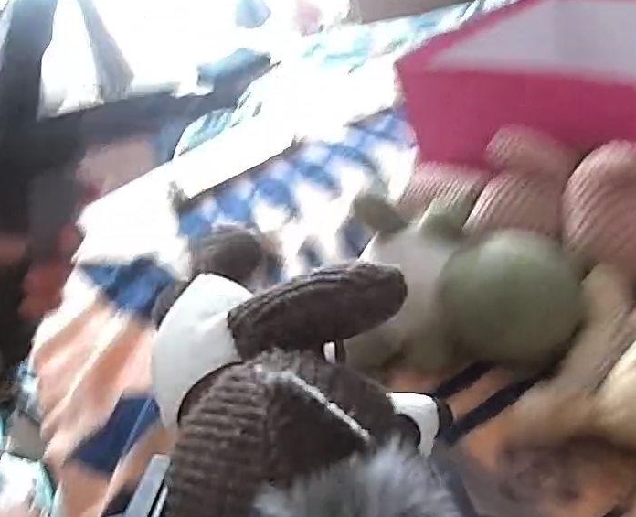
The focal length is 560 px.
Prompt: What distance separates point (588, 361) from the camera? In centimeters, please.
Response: That's 19 cm.

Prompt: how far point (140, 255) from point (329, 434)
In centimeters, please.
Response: approx 39 cm

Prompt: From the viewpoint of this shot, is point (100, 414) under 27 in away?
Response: yes

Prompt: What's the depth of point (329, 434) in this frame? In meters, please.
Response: I'd estimate 0.09 m.

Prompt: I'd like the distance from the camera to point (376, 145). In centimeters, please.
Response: Roughly 49 cm from the viewpoint.

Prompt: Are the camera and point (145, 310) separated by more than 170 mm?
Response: yes

